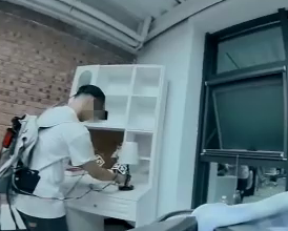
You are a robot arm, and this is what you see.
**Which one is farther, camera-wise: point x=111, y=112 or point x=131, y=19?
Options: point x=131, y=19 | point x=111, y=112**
point x=131, y=19

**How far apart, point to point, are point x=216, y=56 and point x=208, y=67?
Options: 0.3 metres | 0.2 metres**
0.3 metres

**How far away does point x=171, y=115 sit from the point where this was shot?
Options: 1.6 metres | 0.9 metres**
1.6 metres

